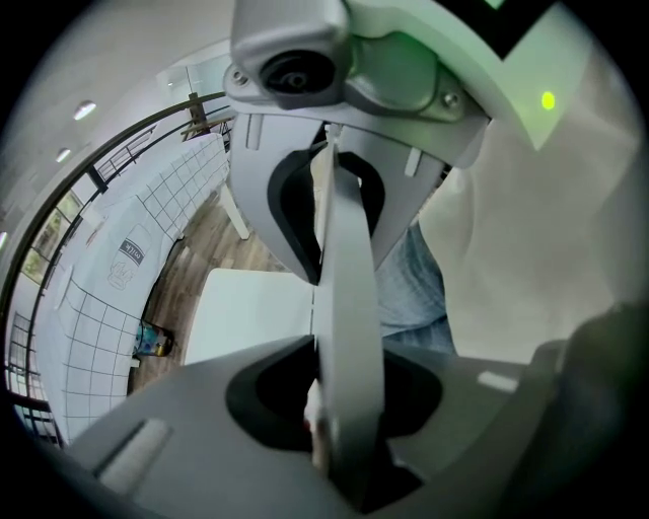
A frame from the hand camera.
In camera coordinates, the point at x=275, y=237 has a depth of 8.1 centimetres.
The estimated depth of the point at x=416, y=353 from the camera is 6.8 centimetres.
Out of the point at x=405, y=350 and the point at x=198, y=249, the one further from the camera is the point at x=198, y=249.
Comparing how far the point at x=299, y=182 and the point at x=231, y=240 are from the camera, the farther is the point at x=231, y=240.
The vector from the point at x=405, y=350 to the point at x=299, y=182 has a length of 11.3 centimetres.
